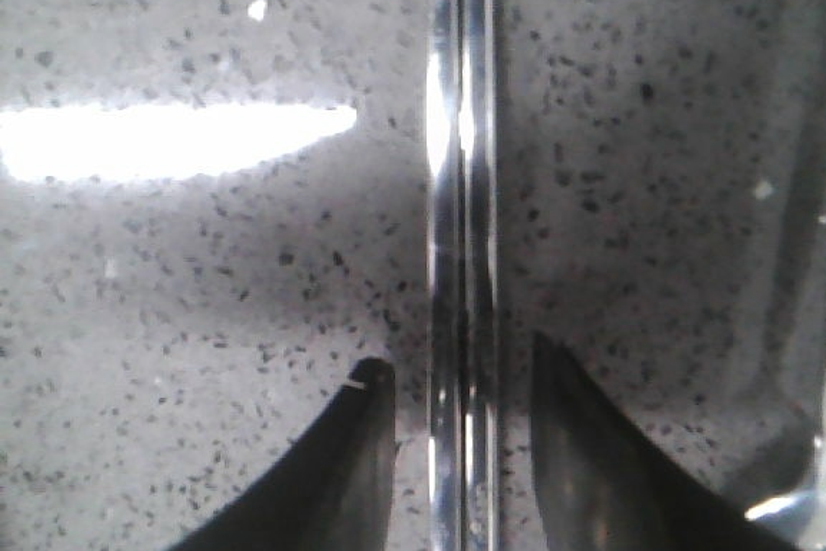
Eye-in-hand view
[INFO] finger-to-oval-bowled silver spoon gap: 8.3 centimeters
